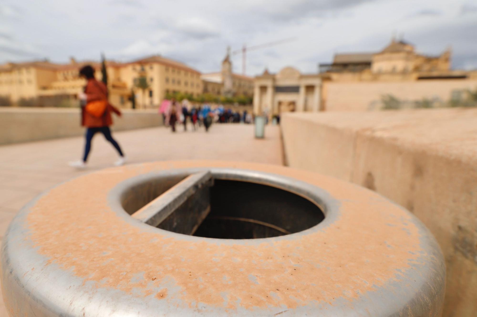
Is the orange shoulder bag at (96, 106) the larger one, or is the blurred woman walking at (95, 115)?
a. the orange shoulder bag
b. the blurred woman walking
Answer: b.
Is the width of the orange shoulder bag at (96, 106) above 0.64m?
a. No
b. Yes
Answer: a.
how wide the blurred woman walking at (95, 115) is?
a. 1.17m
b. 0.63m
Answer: b.
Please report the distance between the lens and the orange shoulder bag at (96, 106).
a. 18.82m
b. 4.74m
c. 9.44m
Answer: b.
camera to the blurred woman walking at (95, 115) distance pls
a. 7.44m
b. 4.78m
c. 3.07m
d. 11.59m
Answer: b.
